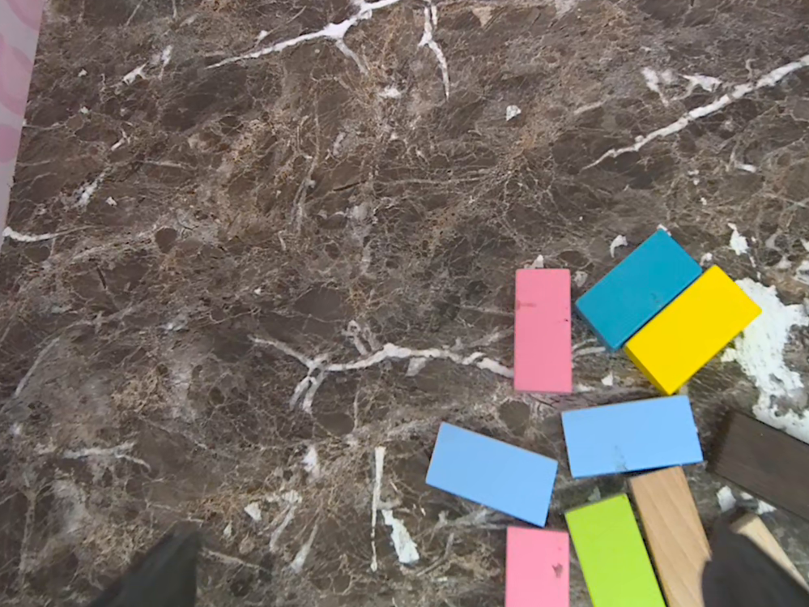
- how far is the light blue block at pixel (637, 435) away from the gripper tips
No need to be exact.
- around 19 centimetres
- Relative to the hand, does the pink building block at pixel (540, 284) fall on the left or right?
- right
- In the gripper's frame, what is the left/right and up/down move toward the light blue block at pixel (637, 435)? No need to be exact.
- 9 centimetres right, then 10 centimetres down
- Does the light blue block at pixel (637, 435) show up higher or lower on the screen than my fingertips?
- higher
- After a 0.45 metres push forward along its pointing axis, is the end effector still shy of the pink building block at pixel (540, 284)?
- no
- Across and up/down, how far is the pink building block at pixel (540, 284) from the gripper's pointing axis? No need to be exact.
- 5 centimetres right, then 6 centimetres down
